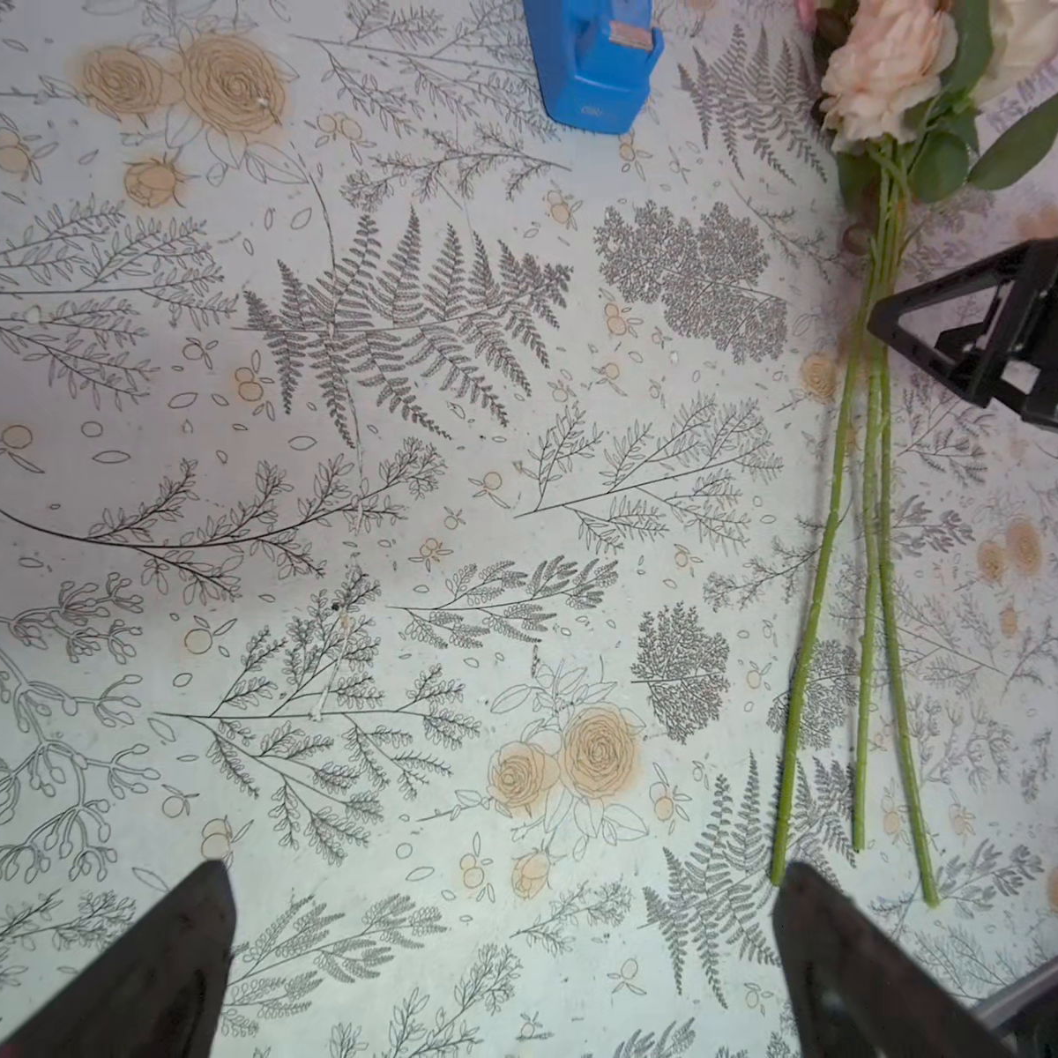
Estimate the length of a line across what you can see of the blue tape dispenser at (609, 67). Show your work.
Actual span ≈ 5.6 cm
Opposite edges: (537, 67), (653, 67)
Apparent span = 653 − 537 = 116 px
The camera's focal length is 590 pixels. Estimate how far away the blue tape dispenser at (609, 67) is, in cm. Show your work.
Distance = focal length × actual span / apparent span = 590 × 5.6 / 116 = 28.5 cm
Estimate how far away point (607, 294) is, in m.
0.299
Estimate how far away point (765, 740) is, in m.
0.304
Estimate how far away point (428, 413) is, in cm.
25.7
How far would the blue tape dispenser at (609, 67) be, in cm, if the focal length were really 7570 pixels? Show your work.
Distance = focal length × actual span / apparent span = 7570 × 5.6 / 116 = 365.4 cm
